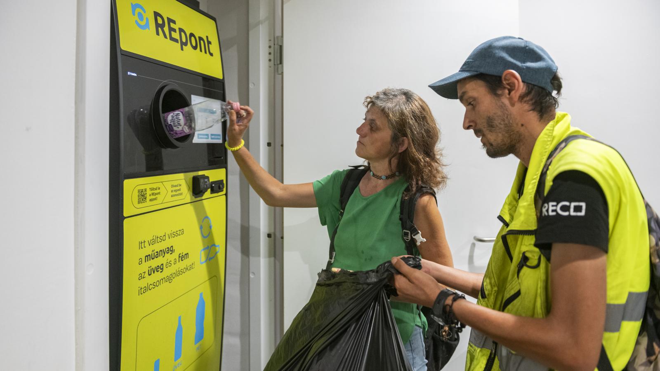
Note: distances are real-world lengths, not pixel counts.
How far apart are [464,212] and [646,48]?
1090 mm

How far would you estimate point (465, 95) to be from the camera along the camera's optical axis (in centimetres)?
104

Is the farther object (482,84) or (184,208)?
(184,208)

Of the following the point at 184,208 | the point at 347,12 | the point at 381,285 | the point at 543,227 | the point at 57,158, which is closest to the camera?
the point at 543,227

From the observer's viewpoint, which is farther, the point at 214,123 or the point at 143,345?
the point at 214,123

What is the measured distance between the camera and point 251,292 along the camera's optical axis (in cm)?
199

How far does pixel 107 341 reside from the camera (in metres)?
1.08

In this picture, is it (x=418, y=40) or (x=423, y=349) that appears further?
(x=418, y=40)

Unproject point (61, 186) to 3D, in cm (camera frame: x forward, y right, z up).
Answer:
(95, -58, 0)

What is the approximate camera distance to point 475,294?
1191 mm

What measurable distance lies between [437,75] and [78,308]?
5.01 ft

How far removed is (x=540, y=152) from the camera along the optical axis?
901 millimetres

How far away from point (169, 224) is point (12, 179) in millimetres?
470

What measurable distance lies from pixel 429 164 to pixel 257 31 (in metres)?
0.99

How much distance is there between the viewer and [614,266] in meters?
0.80

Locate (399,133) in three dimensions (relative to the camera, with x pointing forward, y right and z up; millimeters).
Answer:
(1443, 228, 170)

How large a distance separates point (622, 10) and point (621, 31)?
3.6 inches

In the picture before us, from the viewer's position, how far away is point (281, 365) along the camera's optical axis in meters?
1.18

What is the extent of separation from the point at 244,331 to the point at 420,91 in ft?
4.38

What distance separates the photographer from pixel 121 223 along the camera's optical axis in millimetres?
1063

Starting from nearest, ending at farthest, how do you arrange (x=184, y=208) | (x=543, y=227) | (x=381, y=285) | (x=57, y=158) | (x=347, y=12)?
(x=543, y=227) → (x=57, y=158) → (x=381, y=285) → (x=184, y=208) → (x=347, y=12)

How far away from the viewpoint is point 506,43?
98 cm

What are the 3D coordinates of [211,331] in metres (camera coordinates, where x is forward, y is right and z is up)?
(1.56, -0.42, -0.52)
